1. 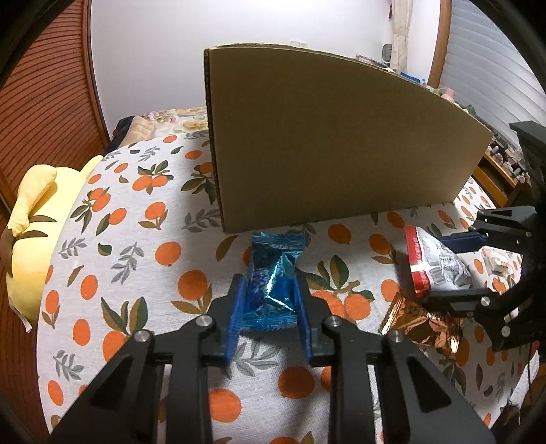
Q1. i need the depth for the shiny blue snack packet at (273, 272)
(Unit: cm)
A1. 11.4

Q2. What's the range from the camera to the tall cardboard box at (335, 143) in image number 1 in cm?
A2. 10.8

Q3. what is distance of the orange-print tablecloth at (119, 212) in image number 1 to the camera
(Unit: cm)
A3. 15.8

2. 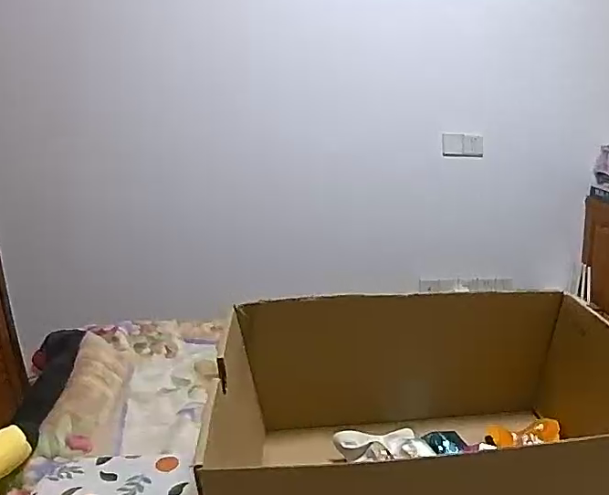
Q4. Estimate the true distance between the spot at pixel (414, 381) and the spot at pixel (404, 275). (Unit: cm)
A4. 182.1

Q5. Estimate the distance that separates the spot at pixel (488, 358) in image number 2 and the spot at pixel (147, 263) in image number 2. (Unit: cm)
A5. 186.7

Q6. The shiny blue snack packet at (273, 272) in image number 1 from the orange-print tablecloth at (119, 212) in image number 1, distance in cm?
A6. 15.5

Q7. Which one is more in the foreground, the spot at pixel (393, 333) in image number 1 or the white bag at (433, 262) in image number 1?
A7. spot at pixel (393, 333) in image number 1

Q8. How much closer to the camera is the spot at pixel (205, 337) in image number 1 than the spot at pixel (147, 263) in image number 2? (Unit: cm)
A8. 210.8

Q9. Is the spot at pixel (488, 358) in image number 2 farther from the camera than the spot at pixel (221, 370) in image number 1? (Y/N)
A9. Y

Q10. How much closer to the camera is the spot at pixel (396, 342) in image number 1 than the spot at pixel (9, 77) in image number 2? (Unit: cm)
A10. 188.9

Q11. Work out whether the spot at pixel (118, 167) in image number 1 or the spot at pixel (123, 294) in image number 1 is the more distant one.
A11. spot at pixel (118, 167) in image number 1

